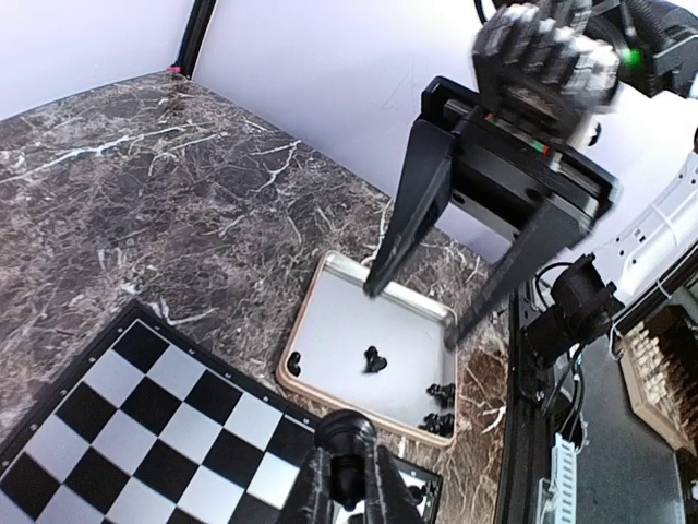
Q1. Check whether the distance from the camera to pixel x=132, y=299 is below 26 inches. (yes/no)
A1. yes

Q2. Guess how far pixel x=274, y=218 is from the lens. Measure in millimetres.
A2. around 420 millimetres

